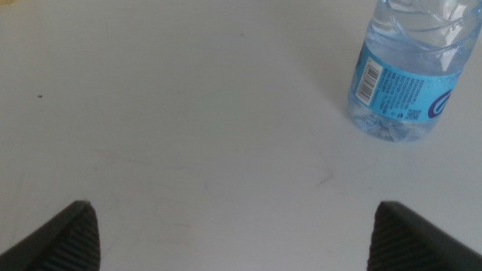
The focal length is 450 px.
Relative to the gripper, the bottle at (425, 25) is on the right.
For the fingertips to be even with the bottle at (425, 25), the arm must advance 0.164m.
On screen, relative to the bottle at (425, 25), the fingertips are lower.
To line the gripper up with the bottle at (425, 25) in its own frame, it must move 0.026m up.
